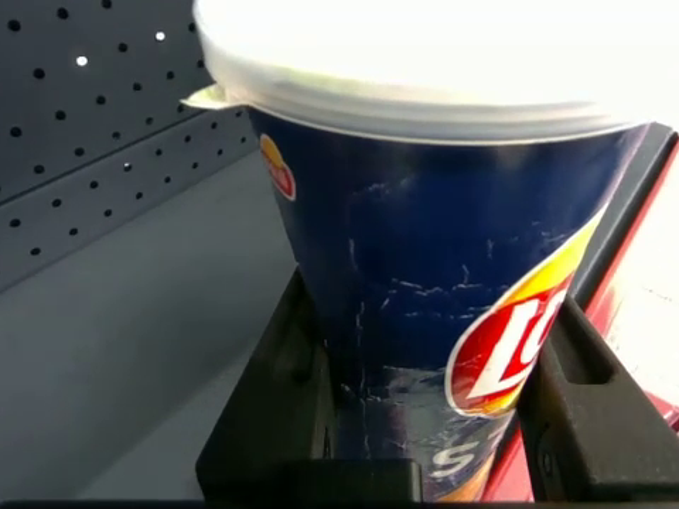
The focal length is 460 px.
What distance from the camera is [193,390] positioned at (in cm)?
24.6

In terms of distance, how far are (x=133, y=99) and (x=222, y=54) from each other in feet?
0.982

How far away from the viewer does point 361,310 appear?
68mm

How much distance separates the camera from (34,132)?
0.284 metres

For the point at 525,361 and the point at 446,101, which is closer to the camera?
the point at 446,101

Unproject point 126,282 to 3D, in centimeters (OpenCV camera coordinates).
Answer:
(-13.5, 1.8, 30.8)

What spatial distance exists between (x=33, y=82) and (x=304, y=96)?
289 mm

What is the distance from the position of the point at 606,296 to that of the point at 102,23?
1.156 feet

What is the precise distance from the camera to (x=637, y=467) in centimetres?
5.9

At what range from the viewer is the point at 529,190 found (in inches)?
2.01

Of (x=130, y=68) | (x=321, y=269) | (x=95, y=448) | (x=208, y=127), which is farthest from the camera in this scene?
(x=208, y=127)

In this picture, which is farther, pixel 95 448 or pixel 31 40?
pixel 31 40

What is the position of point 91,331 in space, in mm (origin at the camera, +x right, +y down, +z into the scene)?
(-143, 45, 279)

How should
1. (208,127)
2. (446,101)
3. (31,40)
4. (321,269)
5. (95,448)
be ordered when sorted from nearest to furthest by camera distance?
(446,101) < (321,269) < (95,448) < (31,40) < (208,127)

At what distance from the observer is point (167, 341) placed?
271mm

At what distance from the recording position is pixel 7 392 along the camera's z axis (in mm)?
253

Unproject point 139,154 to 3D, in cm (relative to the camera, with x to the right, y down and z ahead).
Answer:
(-13.8, -6.9, 33.6)

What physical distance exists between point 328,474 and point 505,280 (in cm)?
3.6

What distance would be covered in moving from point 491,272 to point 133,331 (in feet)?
0.860

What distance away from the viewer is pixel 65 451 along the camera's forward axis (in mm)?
228

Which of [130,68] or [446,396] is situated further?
[130,68]

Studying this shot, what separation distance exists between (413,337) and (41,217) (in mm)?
310

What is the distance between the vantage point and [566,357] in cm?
8.1
